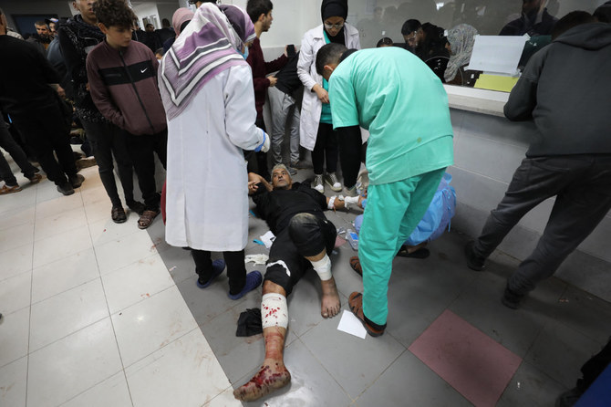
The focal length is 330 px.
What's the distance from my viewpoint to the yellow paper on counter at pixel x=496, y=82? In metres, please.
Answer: around 2.48 m
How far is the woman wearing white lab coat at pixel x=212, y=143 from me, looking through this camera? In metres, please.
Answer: around 1.65 m
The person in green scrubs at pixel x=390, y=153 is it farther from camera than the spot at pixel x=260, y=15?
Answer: no
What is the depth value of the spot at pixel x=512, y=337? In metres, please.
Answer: around 1.97 m
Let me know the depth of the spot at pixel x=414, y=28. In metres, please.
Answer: around 3.01 m
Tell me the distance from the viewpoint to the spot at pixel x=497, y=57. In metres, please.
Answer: around 2.46 m
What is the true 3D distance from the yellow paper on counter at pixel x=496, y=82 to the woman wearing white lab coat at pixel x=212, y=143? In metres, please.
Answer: around 2.18 m
